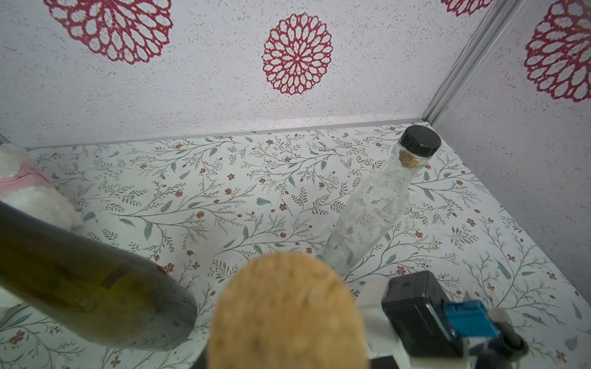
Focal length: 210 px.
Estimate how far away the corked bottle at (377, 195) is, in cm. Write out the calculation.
True size ≈ 5.7 cm
Endpoints: (361, 182), (401, 215)
Apparent size = √((401 − 361)² + (215 − 182)²) = 52 px
Distance from the camera = focal length × true size / apparent size = 210 × 5.7 / 52 = 23.0 cm
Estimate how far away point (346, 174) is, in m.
0.495
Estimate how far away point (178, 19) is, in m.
0.405
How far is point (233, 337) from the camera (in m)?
0.063
